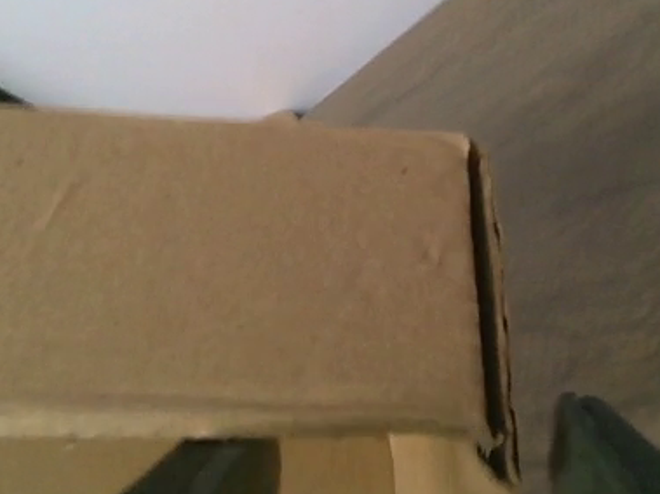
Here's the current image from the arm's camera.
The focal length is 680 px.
**Question:** Range to point 561,233? Give it in centimeters.
**Answer:** 27.7 centimeters

**Question:** which is nearer, point 566,225 or point 406,324
**Answer:** point 406,324

**Question:** What is the true 3D distance from point 406,324 to point 6,25? Give it in centimeters.
**Answer:** 75.6 centimeters

**Question:** Is point 150,350 at less than 20 centimeters from the camera?
**Answer:** yes

**Question:** What is the direct line distance between point 150,350 and point 561,233? Give it in centimeters.
**Answer:** 22.8 centimeters

**Question:** What depth does the camera see point 498,7 at? Give it in centimeters.
**Answer:** 42.6 centimeters

